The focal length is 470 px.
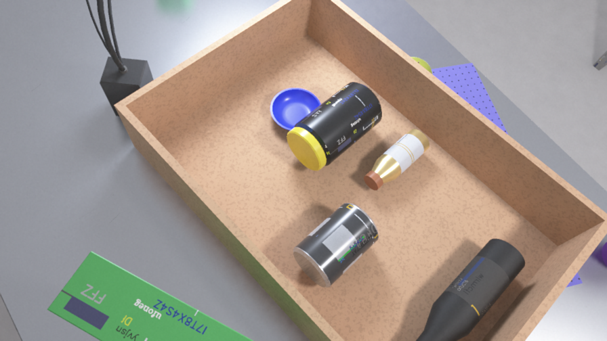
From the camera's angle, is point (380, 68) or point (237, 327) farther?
point (380, 68)

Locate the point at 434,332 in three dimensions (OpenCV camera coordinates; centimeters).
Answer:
(17.6, 21.8, 63.3)

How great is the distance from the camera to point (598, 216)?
65.5 cm

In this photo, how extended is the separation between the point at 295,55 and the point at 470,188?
0.398 meters

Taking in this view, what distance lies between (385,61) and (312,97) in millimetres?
137

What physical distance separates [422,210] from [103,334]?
20.87 inches

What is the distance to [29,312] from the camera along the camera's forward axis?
2.142ft

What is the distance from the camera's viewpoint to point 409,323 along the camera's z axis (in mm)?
683

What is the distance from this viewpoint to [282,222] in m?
0.738

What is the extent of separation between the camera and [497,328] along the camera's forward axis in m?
0.664

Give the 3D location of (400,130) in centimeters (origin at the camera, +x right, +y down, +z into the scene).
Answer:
(17.1, -7.1, 83.2)

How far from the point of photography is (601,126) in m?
1.950

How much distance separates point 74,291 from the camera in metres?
0.385

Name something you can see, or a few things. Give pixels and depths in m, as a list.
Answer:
- jar (335, 126): 0.724 m
- bottle (397, 159): 0.755 m
- bowl (292, 106): 0.832 m
- can (336, 244): 0.651 m

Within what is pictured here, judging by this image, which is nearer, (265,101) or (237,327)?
(237,327)

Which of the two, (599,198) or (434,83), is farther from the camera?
(599,198)

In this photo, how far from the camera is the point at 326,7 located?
819mm

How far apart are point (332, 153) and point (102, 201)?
1.198 feet
